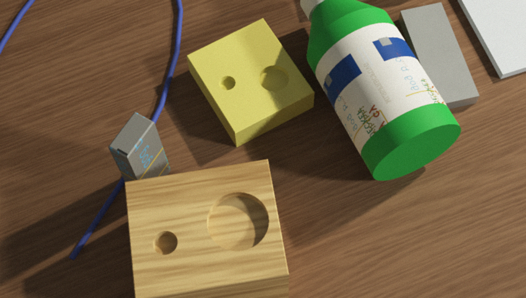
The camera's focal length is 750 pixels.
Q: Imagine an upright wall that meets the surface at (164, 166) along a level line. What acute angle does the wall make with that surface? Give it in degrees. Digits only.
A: 0
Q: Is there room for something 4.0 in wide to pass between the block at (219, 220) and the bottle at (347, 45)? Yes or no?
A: no
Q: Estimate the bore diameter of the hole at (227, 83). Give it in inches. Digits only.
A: 0.4
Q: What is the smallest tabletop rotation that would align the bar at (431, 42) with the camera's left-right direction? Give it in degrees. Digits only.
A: 77
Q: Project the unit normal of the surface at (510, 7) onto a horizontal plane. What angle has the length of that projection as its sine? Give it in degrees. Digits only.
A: 0
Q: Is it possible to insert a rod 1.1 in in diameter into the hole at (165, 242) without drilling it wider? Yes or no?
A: no
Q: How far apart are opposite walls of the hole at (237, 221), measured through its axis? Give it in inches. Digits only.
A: 1.3
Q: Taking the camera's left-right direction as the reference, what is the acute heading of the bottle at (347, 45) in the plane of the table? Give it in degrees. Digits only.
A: 65
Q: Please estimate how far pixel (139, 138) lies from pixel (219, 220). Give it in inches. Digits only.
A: 2.5
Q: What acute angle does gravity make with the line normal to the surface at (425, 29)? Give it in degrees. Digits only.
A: 0
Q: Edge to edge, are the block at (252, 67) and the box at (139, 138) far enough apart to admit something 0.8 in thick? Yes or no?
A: yes
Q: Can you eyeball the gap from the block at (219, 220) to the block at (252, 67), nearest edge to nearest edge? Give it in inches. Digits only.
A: 1.4
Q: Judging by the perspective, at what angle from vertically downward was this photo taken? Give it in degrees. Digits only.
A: 25
